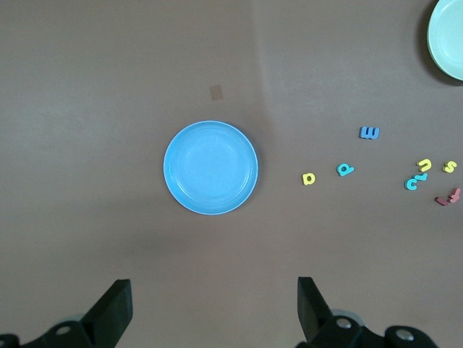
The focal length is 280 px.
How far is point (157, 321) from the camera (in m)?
0.663
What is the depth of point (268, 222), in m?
0.625
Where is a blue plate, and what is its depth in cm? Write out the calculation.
Location: (210, 167)
Opposite edges: (189, 125), (232, 210)
Apparent size = √((232 - 189)² + (210 - 125)²) = 95 px
Real size ≈ 19.9 cm
Depth = focal length · real size / apparent size = 280 · 19.9 / 95 = 58.7 cm
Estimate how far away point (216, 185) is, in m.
0.611
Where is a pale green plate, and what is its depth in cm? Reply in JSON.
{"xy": [448, 37], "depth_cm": 55.6}
